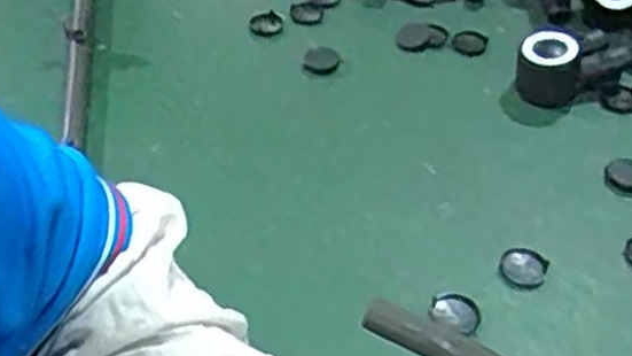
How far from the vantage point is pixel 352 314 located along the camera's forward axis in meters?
0.603

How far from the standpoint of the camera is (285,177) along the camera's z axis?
2.319 feet

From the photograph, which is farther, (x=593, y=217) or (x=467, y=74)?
(x=467, y=74)

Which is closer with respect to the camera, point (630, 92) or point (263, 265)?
point (263, 265)

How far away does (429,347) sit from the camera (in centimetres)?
43.4

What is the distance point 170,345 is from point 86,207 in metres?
0.065

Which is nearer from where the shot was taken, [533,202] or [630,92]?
[533,202]

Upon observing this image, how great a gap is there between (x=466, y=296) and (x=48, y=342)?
36.6cm

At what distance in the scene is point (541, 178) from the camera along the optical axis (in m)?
0.716

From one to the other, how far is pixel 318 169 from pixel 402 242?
0.103 metres

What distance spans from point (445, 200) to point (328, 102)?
16.0 centimetres

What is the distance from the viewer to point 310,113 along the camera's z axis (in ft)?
2.543

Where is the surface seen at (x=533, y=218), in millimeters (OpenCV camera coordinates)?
(173, 32, 670)

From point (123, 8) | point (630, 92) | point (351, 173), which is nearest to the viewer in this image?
point (351, 173)

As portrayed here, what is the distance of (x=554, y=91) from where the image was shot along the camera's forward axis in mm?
780

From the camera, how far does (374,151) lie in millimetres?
737

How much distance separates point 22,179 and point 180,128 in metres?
0.456

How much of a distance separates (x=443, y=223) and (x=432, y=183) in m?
0.043

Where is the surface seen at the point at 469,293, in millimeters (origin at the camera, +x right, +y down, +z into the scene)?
(114, 86, 627)

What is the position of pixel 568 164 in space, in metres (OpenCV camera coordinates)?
(0.218, -0.012, 0.729)

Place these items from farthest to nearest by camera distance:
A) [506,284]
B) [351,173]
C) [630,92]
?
[630,92] > [351,173] > [506,284]

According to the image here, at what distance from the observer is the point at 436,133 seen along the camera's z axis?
2.476 ft

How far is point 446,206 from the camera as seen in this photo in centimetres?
69.1
